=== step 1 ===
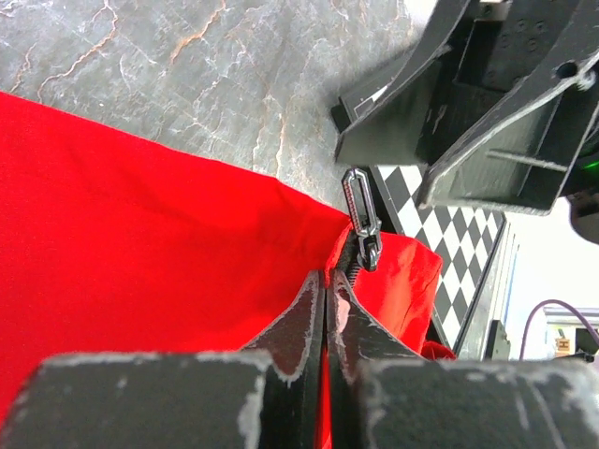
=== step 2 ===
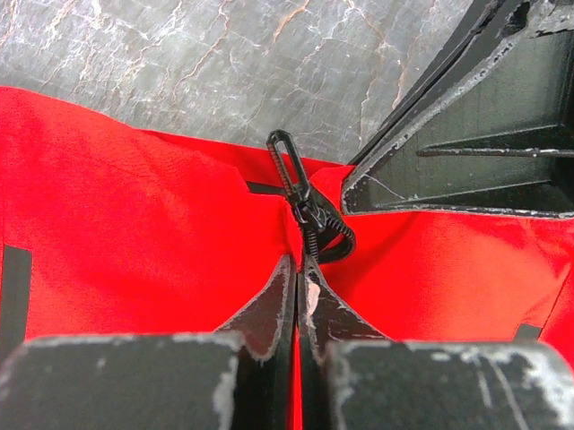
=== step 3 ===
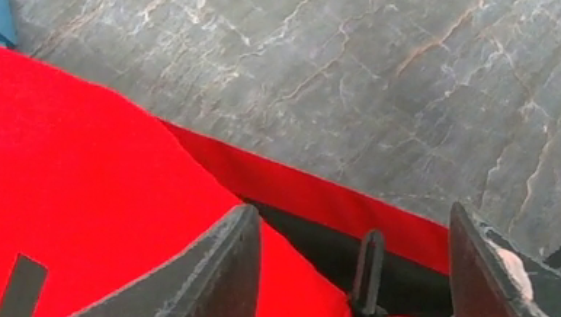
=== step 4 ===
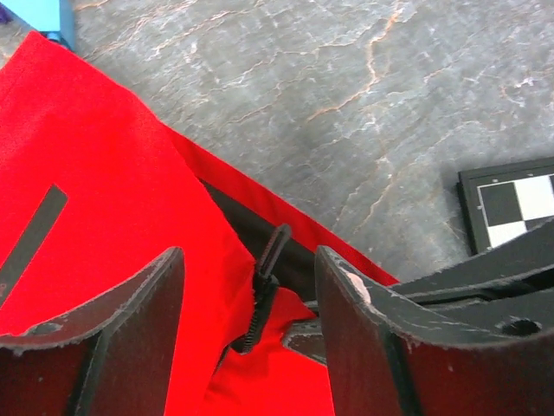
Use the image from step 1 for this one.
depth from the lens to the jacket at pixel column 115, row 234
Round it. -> It's about 21 centimetres away.
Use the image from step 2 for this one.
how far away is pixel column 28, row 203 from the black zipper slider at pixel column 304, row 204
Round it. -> Approximately 19 centimetres.
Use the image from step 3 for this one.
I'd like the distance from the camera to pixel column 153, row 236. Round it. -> It's 30 centimetres away.
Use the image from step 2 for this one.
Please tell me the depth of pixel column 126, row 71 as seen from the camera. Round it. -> Maybe 26 centimetres.
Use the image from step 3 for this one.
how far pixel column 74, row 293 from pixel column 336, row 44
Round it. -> approx 18 centimetres
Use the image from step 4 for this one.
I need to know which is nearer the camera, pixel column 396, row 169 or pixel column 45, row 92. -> It's pixel column 45, row 92.
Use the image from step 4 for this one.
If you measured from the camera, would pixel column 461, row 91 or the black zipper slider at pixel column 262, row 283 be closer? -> Should be the black zipper slider at pixel column 262, row 283.
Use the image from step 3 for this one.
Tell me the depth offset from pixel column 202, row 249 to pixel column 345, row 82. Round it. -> About 23 centimetres.
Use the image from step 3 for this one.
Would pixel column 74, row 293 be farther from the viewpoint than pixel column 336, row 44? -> no
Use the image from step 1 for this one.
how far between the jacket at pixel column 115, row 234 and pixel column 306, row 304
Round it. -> Roughly 14 centimetres.
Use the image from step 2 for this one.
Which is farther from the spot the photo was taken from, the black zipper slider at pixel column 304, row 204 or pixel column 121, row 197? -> Farther: pixel column 121, row 197
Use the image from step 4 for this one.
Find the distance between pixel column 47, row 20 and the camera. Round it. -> Depth: 27 centimetres.
